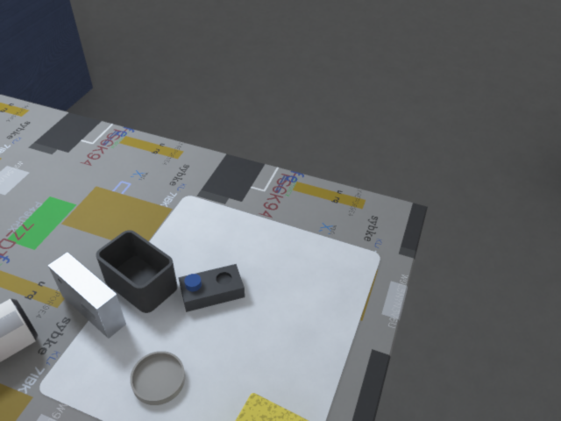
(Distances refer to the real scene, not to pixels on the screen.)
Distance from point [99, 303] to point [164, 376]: 102 millimetres
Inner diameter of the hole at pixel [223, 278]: 19 millimetres
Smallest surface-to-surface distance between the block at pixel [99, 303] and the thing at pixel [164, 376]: 51 millimetres
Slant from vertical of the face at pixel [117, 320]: 0 degrees
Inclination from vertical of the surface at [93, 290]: 90 degrees
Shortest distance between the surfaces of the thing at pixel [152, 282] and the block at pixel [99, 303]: 20 millimetres
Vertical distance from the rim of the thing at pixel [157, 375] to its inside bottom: 8 millimetres
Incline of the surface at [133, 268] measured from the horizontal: 0 degrees
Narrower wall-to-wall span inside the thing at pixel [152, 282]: 48 millimetres
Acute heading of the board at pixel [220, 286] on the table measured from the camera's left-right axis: 18 degrees
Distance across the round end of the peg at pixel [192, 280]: 19 millimetres
